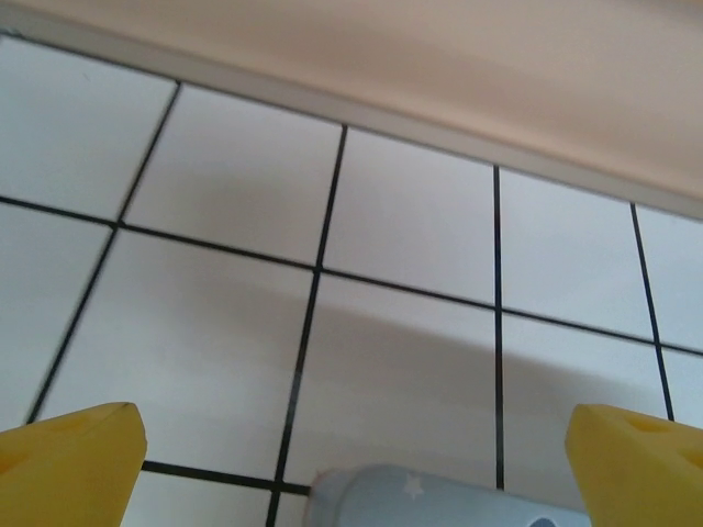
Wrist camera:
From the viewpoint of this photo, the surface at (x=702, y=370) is 25 centimetres away.
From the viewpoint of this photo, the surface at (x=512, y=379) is 22 centimetres away.
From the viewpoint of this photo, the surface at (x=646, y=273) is 27 centimetres away.
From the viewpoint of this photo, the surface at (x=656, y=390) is 24 centimetres away.
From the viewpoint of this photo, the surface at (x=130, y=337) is 19 centimetres away.
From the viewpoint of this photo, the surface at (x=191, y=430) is 18 centimetres away.
